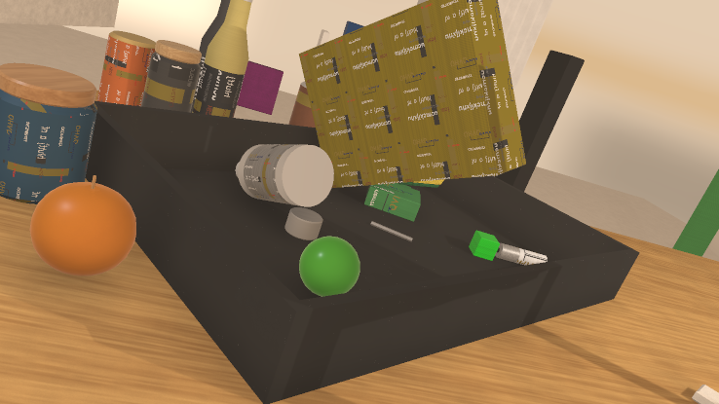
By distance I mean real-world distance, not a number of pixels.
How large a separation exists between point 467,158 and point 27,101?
43.4 centimetres

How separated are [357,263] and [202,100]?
0.424 m

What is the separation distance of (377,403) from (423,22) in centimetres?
40.9

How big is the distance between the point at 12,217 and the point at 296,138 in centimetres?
40.5

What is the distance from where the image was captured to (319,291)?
0.506 meters

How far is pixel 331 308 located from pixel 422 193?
620 millimetres

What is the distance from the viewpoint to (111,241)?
0.412 meters

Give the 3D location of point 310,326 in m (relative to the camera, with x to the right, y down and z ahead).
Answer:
(-0.032, 0.081, 0.365)

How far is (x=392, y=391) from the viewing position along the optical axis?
0.432 m

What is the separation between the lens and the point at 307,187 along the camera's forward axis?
618mm

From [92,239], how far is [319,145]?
0.474 m

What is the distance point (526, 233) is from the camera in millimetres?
882

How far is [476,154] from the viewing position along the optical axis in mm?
619

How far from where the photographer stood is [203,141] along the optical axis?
27.81 inches

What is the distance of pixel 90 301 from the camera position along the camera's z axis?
1.341 ft

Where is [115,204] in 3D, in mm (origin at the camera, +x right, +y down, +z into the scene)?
(-185, 2, 420)

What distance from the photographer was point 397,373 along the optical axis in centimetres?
45.7

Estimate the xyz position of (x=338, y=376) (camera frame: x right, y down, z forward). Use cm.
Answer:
(-1.5, 12.9, 41.6)
